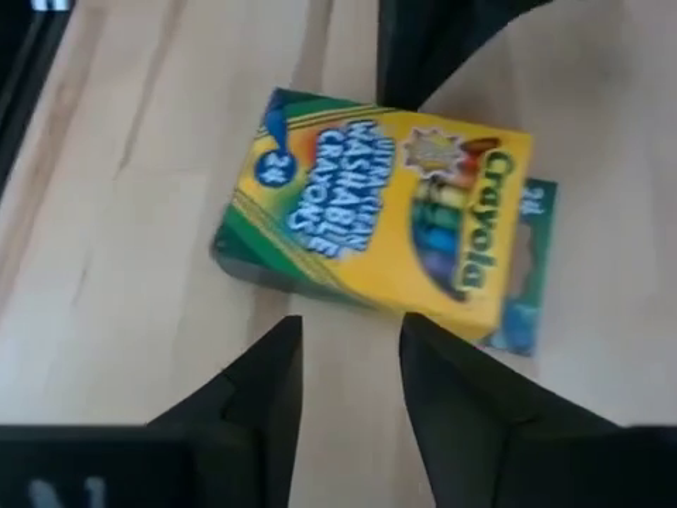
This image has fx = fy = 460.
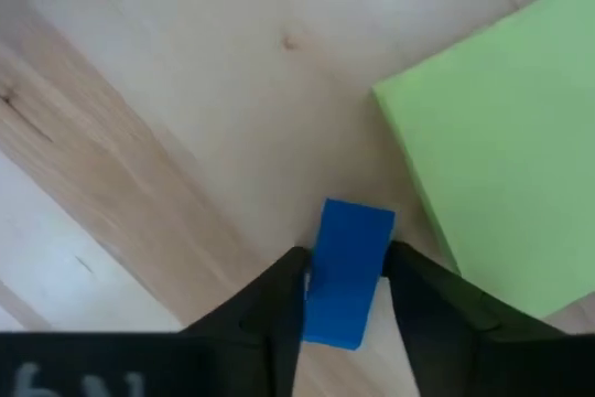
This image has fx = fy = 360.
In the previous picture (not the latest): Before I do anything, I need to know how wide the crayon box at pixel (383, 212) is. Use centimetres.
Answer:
9.4
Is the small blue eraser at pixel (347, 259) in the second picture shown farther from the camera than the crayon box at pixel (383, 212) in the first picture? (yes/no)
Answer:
no
